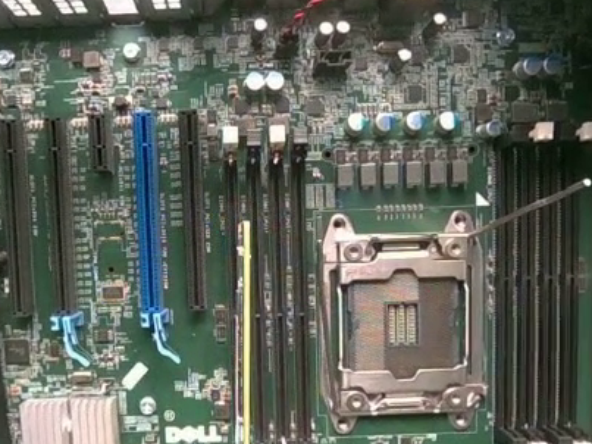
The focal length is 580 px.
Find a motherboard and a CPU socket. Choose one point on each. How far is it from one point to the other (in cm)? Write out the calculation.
Motherboard: at (240, 203), depth ~ 26.7 cm
CPU socket: at (400, 310), depth ~ 26.8 cm
Offset in the image plane ~ 8.9 cm
Depth offset = 26.8 - 26.7 = 0.1 cm
Total distance = sqrt(offset in the image plane**2 + depth offset**2) = sqrt(8.9**2 + 0.1**2) = 8.9 cm
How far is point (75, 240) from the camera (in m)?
0.271
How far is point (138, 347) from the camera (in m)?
0.274
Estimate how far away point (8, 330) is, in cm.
27.5
